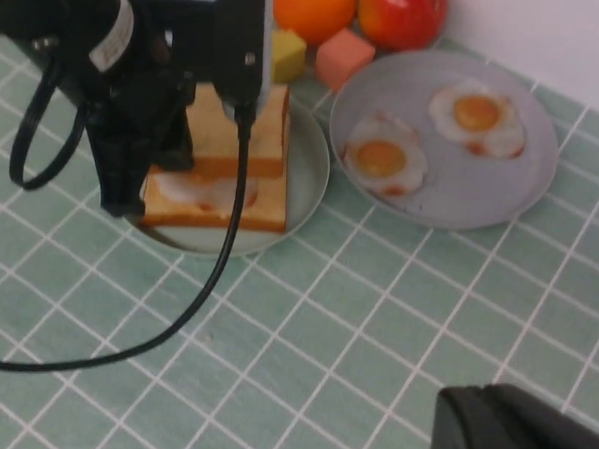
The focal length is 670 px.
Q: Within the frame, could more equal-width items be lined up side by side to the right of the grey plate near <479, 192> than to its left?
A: no
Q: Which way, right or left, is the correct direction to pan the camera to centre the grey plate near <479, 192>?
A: right
